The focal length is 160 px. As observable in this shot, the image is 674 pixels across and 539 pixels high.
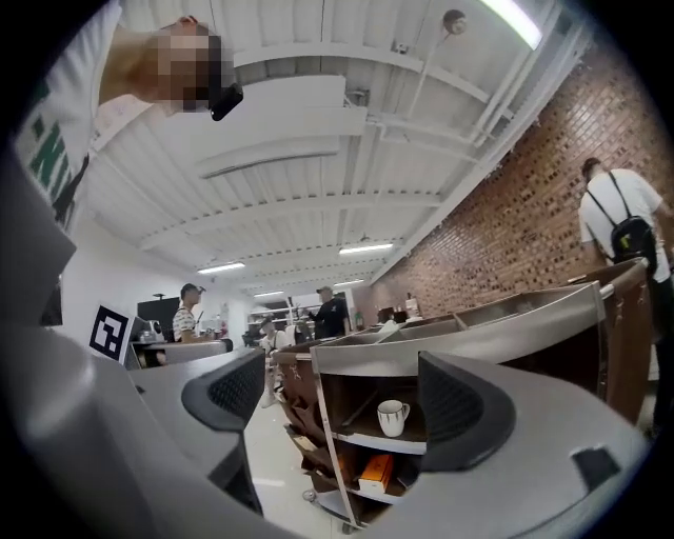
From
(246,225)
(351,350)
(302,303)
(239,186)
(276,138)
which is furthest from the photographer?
(302,303)

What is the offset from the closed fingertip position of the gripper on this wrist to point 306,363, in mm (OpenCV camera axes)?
(-98, 266, 388)

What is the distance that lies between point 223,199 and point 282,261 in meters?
2.56

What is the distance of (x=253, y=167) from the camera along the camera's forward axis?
62.25 inches

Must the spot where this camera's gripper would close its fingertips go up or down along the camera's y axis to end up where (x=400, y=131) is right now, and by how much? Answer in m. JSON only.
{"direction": "up", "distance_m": 1.498}

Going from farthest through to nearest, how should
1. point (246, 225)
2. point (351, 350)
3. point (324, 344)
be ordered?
point (246, 225), point (324, 344), point (351, 350)

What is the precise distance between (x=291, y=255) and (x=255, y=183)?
7.417ft

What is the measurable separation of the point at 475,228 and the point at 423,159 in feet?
4.18

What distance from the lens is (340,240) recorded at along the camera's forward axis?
3830 mm

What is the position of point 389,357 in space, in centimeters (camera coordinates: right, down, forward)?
(11.7, 19.9, 32.9)

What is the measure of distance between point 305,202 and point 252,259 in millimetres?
2414

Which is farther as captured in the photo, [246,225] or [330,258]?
[330,258]

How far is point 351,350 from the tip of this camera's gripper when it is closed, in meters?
0.32

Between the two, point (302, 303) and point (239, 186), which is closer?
point (239, 186)

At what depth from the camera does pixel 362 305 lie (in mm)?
5491

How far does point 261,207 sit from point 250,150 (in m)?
1.14

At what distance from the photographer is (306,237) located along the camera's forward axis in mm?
3421

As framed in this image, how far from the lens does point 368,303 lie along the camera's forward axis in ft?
17.87

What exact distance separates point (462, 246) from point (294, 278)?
163.11 inches

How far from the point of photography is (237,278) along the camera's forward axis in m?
4.34

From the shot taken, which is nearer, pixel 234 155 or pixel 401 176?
pixel 234 155

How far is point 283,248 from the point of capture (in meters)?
3.73

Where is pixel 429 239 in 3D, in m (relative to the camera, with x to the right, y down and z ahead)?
(1.953, -0.663, 3.108)

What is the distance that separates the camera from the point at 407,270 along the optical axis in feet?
13.71

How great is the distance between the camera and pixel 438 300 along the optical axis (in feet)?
9.87

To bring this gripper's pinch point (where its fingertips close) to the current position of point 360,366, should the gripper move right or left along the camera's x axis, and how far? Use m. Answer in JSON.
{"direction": "right", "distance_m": 0.064}

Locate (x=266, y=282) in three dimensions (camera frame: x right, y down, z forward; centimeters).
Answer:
(-206.5, 35.7, 440.8)
